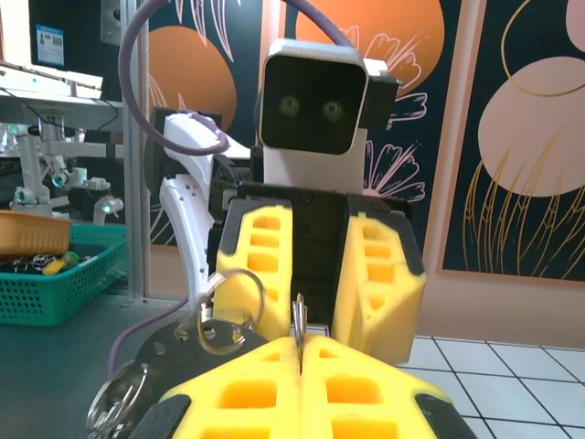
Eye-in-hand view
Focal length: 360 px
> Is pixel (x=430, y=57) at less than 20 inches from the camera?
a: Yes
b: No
b
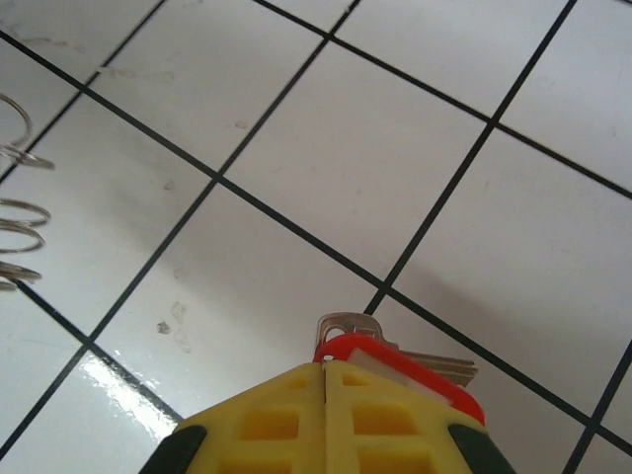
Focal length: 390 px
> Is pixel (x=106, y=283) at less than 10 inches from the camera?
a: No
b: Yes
b
